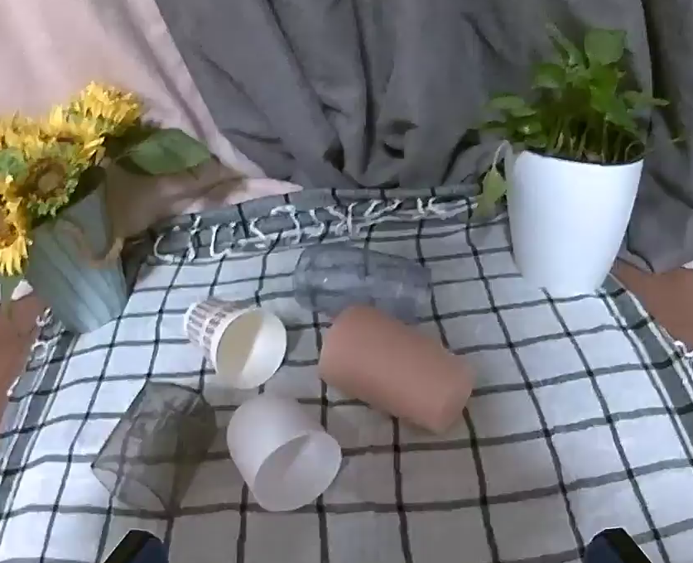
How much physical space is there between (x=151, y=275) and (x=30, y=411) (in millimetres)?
244

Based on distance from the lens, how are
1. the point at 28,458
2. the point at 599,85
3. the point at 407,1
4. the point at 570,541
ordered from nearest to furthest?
the point at 570,541 < the point at 599,85 < the point at 28,458 < the point at 407,1

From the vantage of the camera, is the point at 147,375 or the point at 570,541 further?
the point at 147,375

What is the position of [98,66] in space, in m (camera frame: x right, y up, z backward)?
(-0.296, 0.274, -0.530)

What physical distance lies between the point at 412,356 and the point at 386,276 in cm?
11.6

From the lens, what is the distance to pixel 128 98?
0.52 meters

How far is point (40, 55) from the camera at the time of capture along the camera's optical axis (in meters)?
0.52

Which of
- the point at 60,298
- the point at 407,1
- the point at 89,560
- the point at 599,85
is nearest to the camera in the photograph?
the point at 89,560

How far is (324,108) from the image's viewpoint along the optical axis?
0.59 m

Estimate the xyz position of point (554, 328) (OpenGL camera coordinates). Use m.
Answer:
(0.198, -0.039, -0.459)

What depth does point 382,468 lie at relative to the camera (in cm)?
35.6

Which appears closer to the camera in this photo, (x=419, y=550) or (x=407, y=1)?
(x=419, y=550)

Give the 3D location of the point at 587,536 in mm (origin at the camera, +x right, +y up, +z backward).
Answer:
(162, -165, -282)

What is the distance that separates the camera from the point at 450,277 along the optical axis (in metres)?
0.55

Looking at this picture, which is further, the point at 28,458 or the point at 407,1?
the point at 407,1

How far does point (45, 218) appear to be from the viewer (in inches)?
17.32

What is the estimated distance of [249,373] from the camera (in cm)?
44.4

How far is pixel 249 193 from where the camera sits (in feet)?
2.22

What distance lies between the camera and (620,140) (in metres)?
0.43

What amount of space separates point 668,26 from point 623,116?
14.1 centimetres

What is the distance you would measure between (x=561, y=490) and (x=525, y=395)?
0.10 meters

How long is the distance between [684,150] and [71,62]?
2.292ft

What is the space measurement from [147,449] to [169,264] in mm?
316
